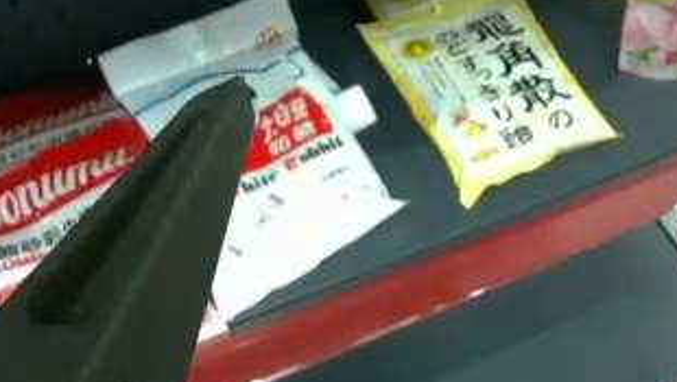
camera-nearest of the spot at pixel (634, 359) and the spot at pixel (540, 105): The spot at pixel (540, 105)
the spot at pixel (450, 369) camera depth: 830 mm
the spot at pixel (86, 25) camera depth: 609 mm
